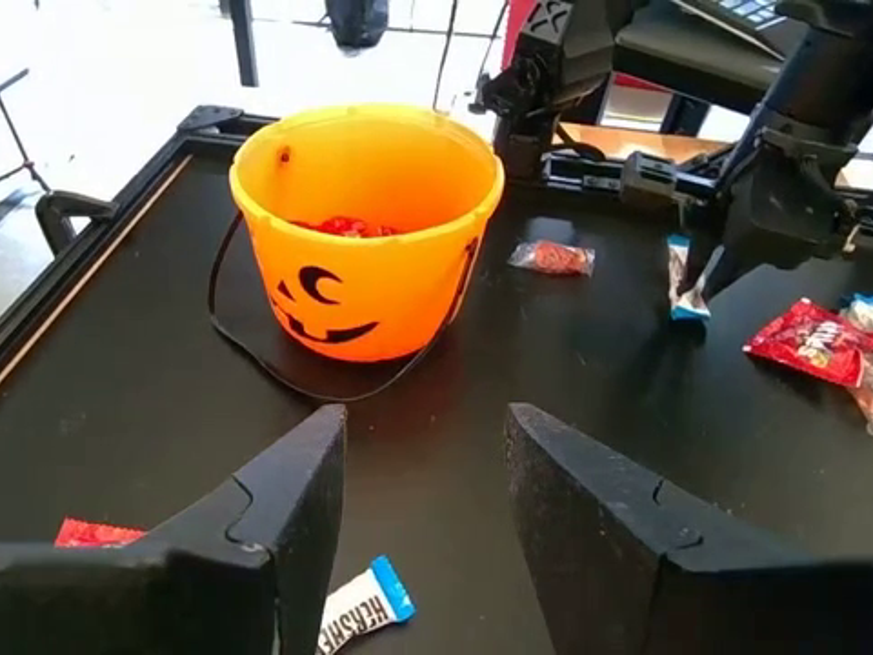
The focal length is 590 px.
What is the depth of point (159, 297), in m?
0.50
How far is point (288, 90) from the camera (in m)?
2.67
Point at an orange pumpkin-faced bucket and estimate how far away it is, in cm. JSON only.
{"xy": [386, 164], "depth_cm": 46.3}
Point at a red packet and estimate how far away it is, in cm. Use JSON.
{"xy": [810, 339], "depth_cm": 43.5}
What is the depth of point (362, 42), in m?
2.96
